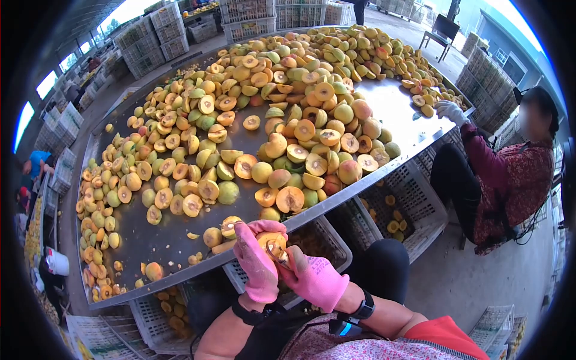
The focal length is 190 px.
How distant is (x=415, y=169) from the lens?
0.664 metres

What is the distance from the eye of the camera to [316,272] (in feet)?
0.906

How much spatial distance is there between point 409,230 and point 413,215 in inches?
3.48

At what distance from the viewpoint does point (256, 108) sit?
622 millimetres

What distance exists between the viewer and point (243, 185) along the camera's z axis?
1.710ft

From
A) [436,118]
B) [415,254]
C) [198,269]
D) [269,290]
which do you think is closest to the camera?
[269,290]

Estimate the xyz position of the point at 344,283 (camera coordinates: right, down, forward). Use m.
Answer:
(0.085, 0.167, 0.275)

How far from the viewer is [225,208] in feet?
1.510

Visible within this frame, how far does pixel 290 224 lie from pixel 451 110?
28.26 inches

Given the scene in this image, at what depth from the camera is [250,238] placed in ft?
0.902

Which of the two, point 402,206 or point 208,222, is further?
point 402,206

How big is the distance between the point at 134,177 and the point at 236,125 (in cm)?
41.0

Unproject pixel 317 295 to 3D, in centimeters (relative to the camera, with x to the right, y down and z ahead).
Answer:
(3.8, 17.8, 26.0)

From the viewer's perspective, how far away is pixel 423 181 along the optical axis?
0.639 meters

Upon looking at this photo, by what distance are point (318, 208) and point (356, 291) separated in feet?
0.658

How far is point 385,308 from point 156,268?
0.576 meters

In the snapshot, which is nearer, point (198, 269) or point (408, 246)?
point (198, 269)

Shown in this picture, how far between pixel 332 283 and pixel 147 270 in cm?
49.9

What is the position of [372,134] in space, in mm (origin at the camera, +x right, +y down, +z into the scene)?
(234, -153, 508)

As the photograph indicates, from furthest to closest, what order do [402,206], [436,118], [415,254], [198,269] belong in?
[402,206] → [436,118] → [415,254] → [198,269]

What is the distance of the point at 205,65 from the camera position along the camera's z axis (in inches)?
30.57

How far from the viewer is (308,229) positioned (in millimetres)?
786

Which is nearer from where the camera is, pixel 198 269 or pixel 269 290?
pixel 269 290
